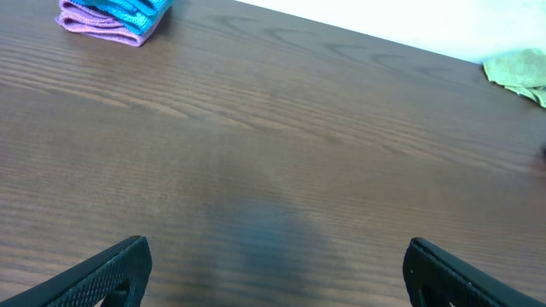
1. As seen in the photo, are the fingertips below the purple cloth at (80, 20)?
Yes.
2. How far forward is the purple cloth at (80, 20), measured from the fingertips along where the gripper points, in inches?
12 in forward.
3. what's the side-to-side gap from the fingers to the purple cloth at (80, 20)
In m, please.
Something like 0.24 m to the left.
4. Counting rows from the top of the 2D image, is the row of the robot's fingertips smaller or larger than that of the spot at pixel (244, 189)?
The row number is larger for the robot's fingertips.
